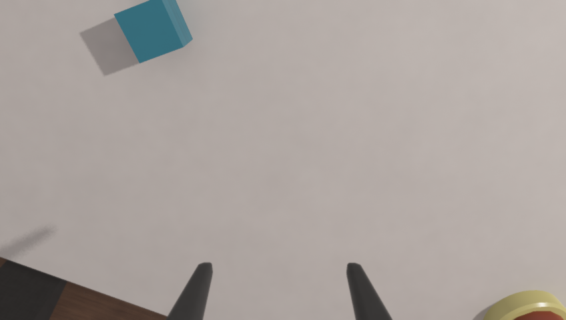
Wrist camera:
Query: The spot at pixel <185, 205> vs the block at <154, 29>, which is nearer the lens?
1) the block at <154, 29> 2) the spot at pixel <185, 205>
Result: 1)
Query: The spot at pixel <405, 33> vs the spot at pixel <97, 318>, which is nearer the lens?
1) the spot at pixel <405, 33> 2) the spot at pixel <97, 318>
Result: 1)
Query: The spot at pixel <422, 142> vs the spot at pixel <492, 4>, which is nearer the lens?
1) the spot at pixel <492, 4> 2) the spot at pixel <422, 142>
Result: 1)
Query: The spot at pixel <475, 187> vs the spot at pixel <312, 37>, which is nearer the lens?
1) the spot at pixel <475, 187> 2) the spot at pixel <312, 37>
Result: 2)
